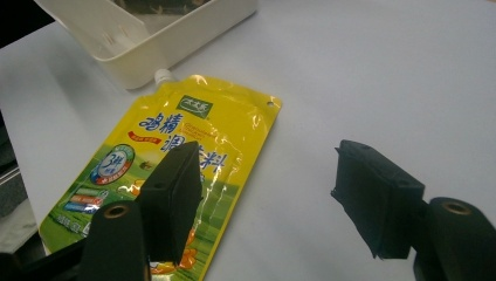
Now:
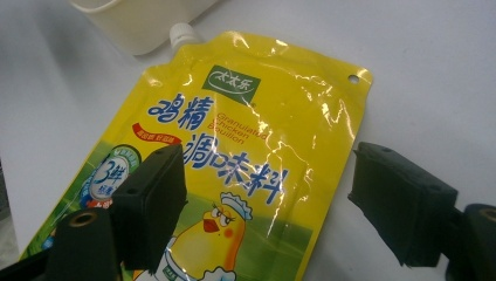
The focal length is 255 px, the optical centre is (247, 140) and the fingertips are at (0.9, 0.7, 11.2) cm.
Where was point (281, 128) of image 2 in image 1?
[224, 131]
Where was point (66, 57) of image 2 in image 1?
[72, 89]
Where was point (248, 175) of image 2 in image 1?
[202, 158]
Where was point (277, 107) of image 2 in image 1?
[222, 119]
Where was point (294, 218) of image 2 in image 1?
[229, 180]
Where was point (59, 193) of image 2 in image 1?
[72, 179]
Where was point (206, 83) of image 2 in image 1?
[178, 106]
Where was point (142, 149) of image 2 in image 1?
[135, 146]
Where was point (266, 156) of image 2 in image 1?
[214, 147]
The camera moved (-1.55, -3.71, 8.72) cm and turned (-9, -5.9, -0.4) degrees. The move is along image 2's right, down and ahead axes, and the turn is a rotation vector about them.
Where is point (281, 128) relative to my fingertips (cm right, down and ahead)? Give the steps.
Match in image 1: (224, 131)
Lens distortion: small
Corrected for the turn = (224, 131) rotated by (9, 5.9, 0.4) degrees = (250, 90)
Disparity in y = 90 - 128 = -38 px
Pixels from centre = 90 - 140 = -50 px
Depth = (focal length · move down - pixels from centre · move ahead) / disparity = (255 · (-3.71) - (-50) · 8.72) / (-38) = (-946.05 - (-436)) / (-38) = -510.05 / (-38) = 13.4 cm
Right of the camera = (x - centre x) · depth / focal length = (281 - 247) · 13.4 / 255 = 1.8 cm
Down from the camera = (y - centre y) · depth / focal length = (128 - 140) · 13.4 / 255 = -0.6 cm
Offset = (right, down, depth) - fingertips = (1.8, -0.6, 13.4) - (0.9, 0.7, 11.2) = (0.9, -1.3, 2.2) cm
Between the fingers? no
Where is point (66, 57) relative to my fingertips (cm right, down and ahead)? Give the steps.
Match in image 1: (72, 89)
Lens distortion: small
Corrected for the turn = (72, 89) rotated by (9, 5.9, 0.4) degrees = (102, 49)
Disparity in x = 102 - 66 = 36 px
Pixels from centre = 102 - 247 = -145 px
Depth = (focal length · move right - pixels from centre · move ahead) / disparity = (255 · (-1.55) - (-145) · 8.72) / 36 = (-395.25 - (-1264.4)) / 36 = 869.15 / 36 = 24.1 cm
Right of the camera ≈ -17.4 cm
Down from the camera ≈ -7.8 cm
Offset = (right, down, depth) - fingertips = (-17.4, -7.8, 24.1) - (0.9, 0.7, 11.2) = (-18.3, -8.5, 12.9) cm
Between the fingers? no
